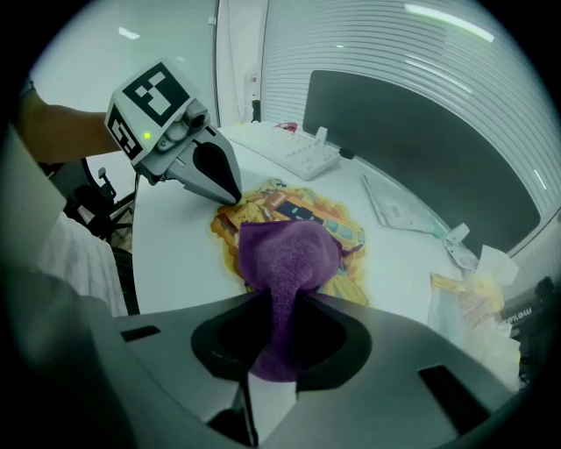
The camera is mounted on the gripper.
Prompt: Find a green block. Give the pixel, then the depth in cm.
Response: not found

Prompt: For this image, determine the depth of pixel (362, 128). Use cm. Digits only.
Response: 30.9

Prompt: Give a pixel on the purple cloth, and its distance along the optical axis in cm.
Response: (288, 255), 11.9 centimeters

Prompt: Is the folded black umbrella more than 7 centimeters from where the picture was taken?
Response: not in the image

